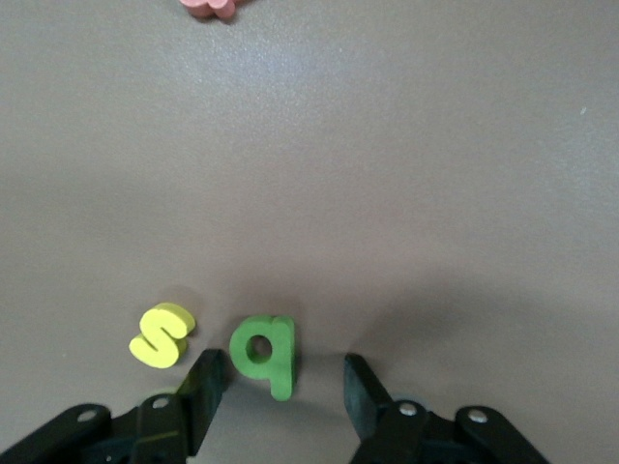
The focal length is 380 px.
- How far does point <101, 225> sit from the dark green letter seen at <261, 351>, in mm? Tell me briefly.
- Roughly 82 millimetres in a straight line.
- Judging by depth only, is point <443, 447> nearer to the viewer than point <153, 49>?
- Yes.
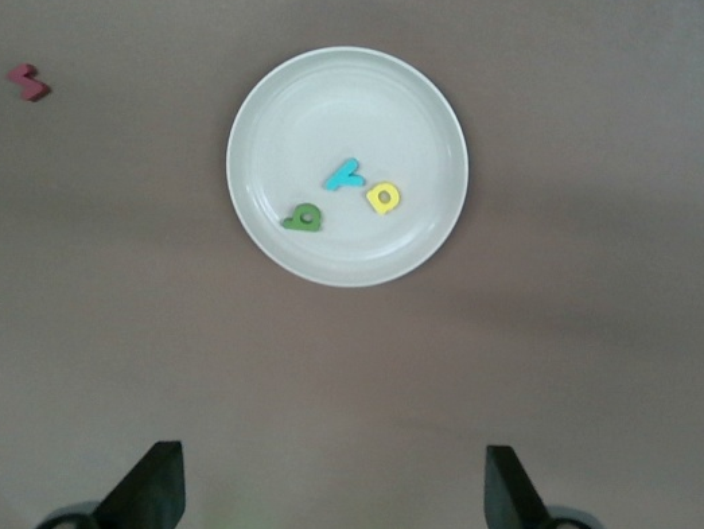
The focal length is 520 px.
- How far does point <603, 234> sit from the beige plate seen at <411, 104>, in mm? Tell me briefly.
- Roughly 208 millimetres in a straight line.
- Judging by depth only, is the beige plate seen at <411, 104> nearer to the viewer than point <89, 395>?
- Yes.
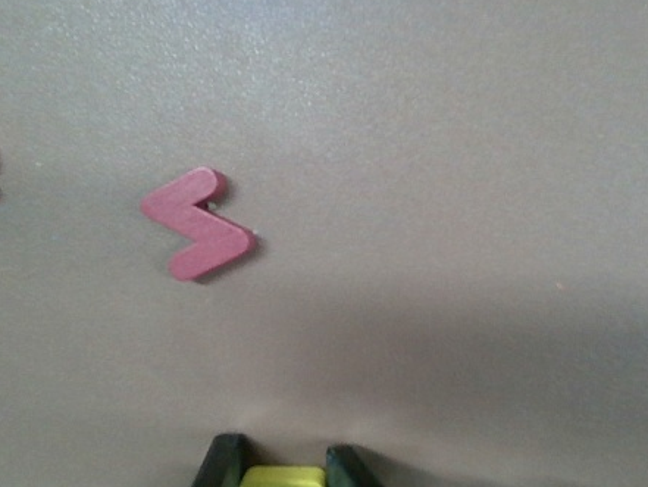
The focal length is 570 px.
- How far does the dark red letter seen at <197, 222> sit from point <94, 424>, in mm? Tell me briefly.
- Roughly 68 millimetres in a straight line.
